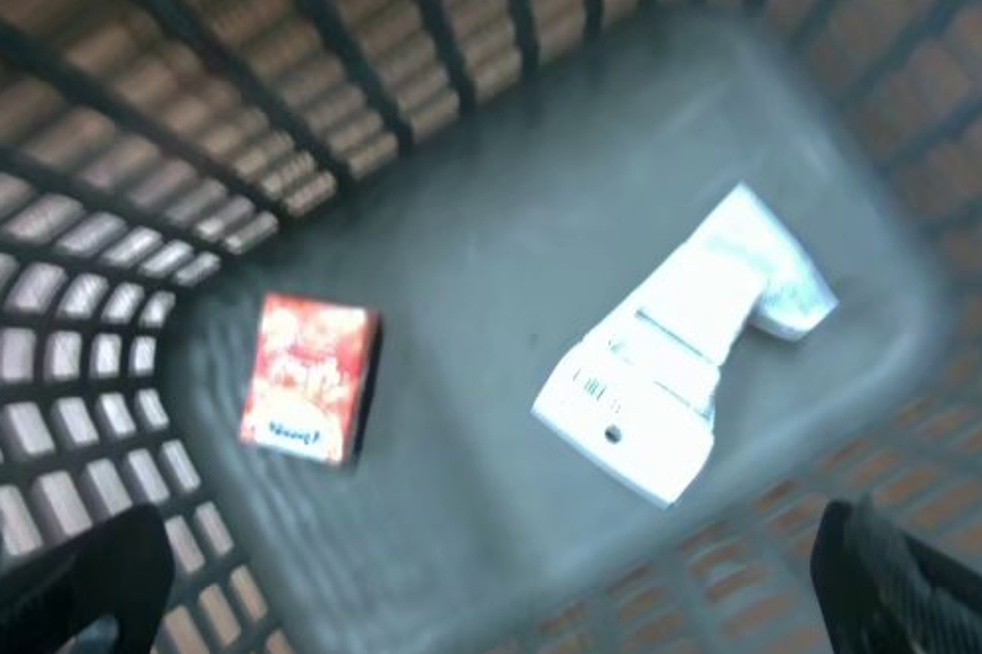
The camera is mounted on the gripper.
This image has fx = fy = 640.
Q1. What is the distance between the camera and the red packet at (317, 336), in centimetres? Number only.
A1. 31.1

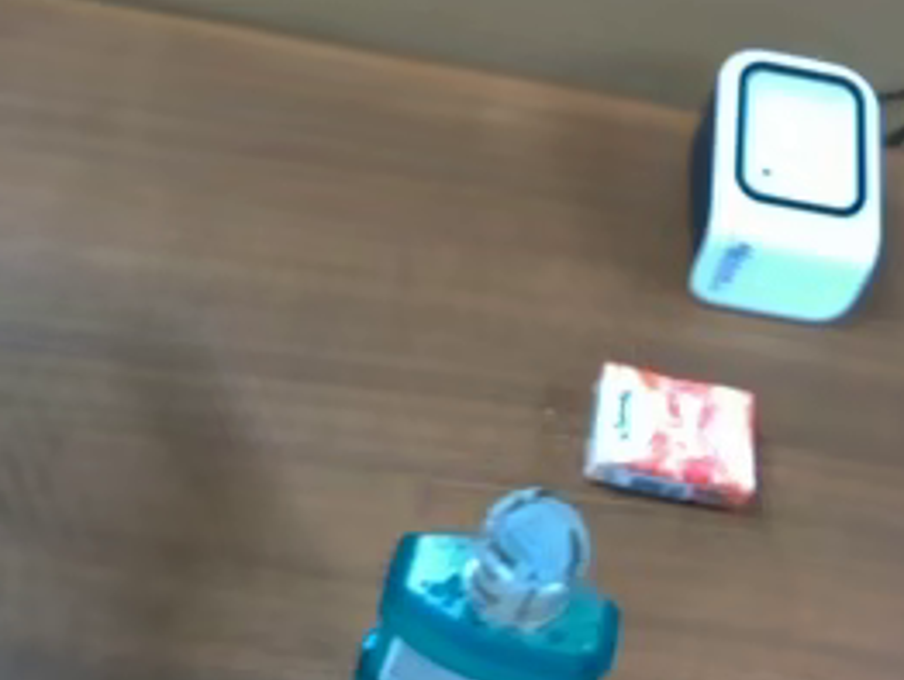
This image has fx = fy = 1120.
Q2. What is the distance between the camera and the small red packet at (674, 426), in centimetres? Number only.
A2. 52.0

